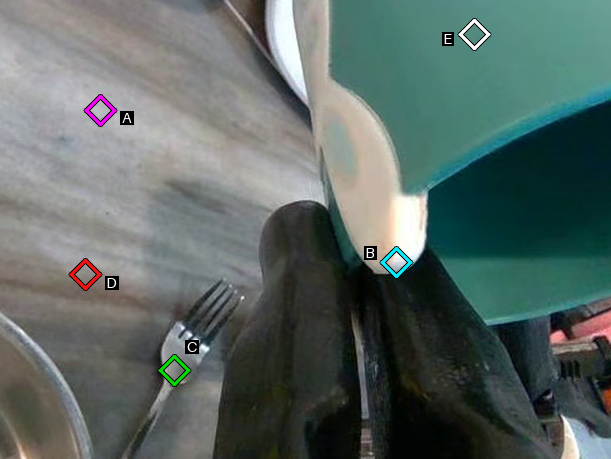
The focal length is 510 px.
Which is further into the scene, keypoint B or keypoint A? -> Keypoint A
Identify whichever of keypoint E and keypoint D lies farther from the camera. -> Keypoint D
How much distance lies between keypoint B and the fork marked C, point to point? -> 206 mm
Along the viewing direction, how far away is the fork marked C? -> 248 mm
